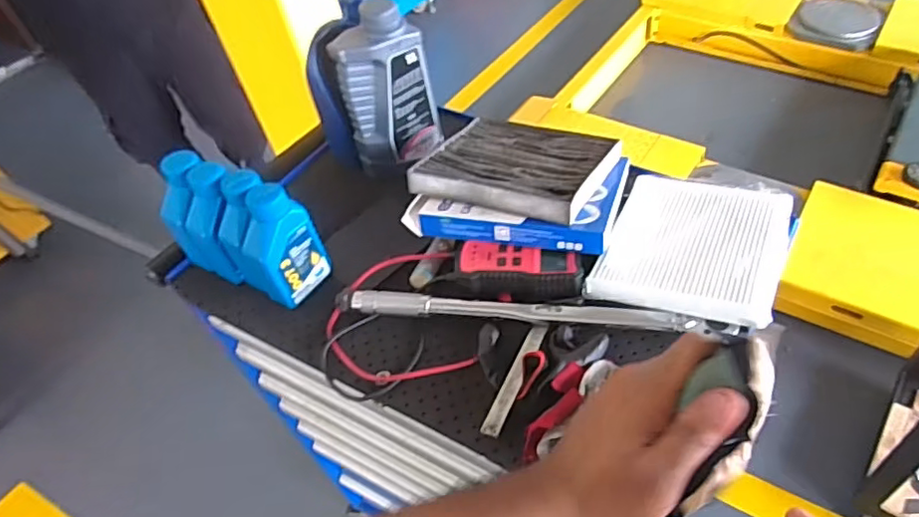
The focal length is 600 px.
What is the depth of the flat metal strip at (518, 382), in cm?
63.2
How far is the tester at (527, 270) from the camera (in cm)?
70.2
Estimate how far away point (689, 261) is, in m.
0.686
